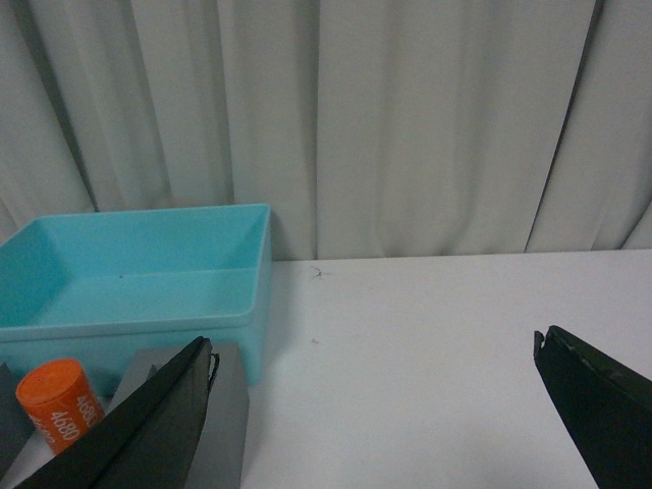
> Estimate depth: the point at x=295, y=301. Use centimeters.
53.4 cm
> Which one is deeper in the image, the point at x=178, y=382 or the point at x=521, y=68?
The point at x=521, y=68
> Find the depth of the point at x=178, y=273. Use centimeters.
59.0 cm
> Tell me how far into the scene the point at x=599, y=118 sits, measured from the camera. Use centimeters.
48.9 cm
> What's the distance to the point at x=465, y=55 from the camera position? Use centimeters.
47.0 cm
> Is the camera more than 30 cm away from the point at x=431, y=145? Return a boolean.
True
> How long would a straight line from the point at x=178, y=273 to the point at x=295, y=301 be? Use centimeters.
18.7 cm
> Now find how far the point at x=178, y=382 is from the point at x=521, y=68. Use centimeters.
51.3 cm
